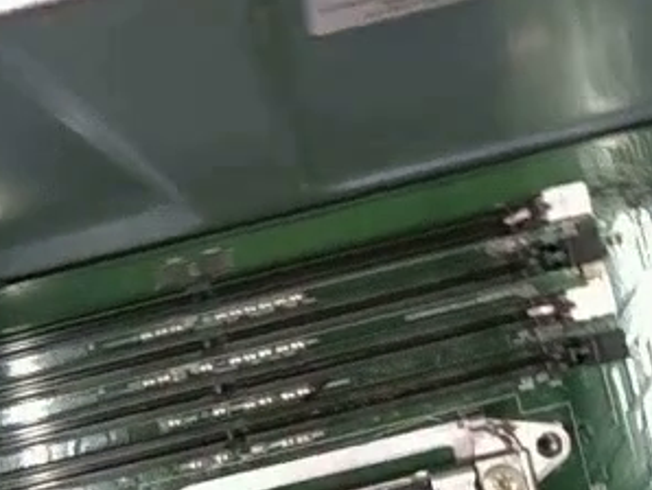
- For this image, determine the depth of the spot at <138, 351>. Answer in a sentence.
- I'd estimate 18.9 centimeters.
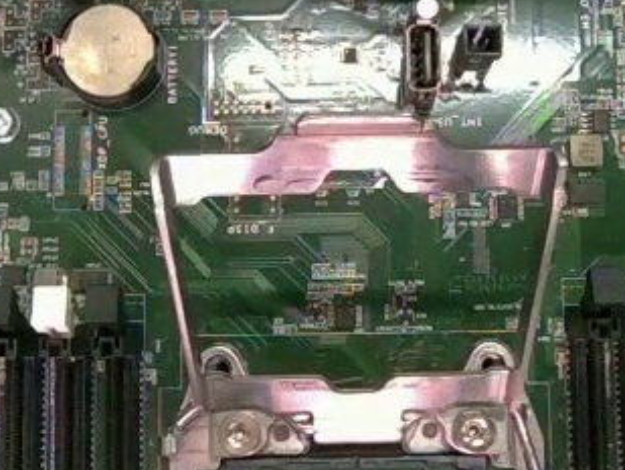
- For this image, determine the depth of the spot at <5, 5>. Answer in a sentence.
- I'd estimate 17.6 centimeters.
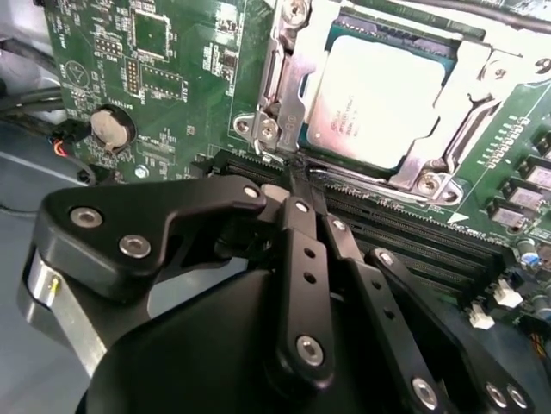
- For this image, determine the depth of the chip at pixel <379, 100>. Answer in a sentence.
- I'd estimate 12.1 centimeters.
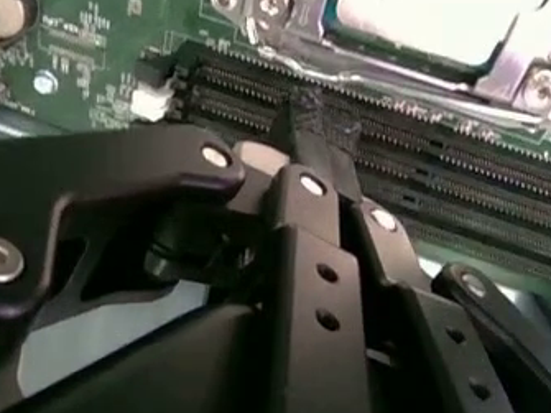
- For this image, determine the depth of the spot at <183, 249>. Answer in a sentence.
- I'd estimate 10.8 centimeters.
